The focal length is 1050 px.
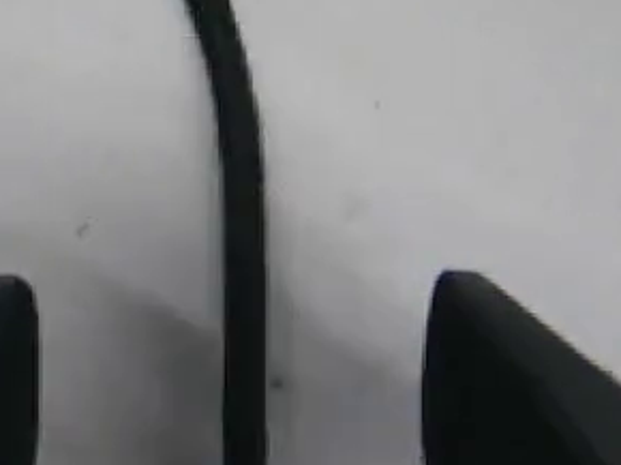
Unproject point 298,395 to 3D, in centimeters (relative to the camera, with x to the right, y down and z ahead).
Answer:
(-0.2, 2.5, 17.2)

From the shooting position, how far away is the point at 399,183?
17.7cm

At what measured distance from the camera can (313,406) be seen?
17.3 cm

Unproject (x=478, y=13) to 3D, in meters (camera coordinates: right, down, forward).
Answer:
(0.028, -0.037, 0.180)

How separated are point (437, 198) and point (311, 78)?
0.029m

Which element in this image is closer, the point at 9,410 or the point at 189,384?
the point at 9,410

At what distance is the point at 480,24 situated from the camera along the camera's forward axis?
18.0cm

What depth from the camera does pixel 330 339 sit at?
0.174 metres

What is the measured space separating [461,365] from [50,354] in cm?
8.0

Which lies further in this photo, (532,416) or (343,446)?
(343,446)

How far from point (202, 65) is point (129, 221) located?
28mm

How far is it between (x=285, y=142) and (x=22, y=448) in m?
0.077

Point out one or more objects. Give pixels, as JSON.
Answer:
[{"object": "cord", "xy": [221, 106]}]

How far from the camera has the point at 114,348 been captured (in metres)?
0.168

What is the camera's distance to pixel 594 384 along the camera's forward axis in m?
0.095

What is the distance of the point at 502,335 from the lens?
0.104 m

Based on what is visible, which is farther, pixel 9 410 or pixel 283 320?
pixel 283 320

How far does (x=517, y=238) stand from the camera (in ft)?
0.589
